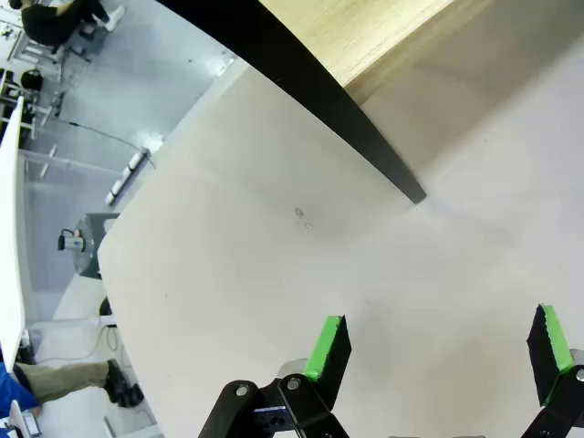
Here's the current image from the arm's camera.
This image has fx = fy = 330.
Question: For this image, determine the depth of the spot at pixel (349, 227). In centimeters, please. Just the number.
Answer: 23.3

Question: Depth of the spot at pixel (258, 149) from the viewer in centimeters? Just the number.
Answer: 26.6

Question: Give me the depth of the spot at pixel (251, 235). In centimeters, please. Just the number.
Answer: 25.7

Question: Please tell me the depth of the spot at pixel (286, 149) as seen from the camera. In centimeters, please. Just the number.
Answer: 25.6

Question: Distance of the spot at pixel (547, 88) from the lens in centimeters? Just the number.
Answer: 19.3

